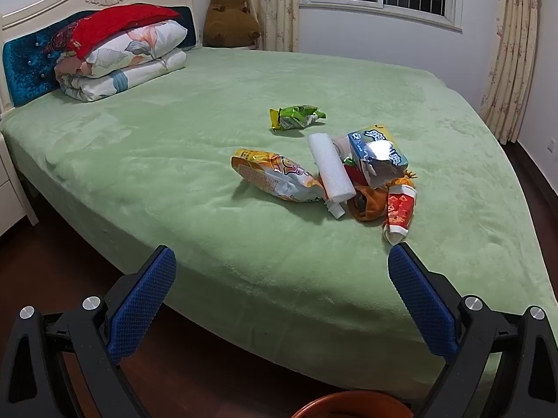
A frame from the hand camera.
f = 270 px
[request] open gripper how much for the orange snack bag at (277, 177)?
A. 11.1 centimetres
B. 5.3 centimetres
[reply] B
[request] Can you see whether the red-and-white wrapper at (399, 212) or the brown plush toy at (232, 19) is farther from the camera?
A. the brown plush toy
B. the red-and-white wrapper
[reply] A
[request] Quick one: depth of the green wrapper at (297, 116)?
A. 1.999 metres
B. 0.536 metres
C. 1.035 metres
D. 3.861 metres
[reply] B
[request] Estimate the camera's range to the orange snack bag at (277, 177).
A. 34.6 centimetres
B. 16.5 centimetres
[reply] A
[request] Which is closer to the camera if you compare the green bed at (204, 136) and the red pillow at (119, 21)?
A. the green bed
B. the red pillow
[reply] A
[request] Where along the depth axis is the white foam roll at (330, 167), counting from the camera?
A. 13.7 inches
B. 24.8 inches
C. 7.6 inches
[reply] A
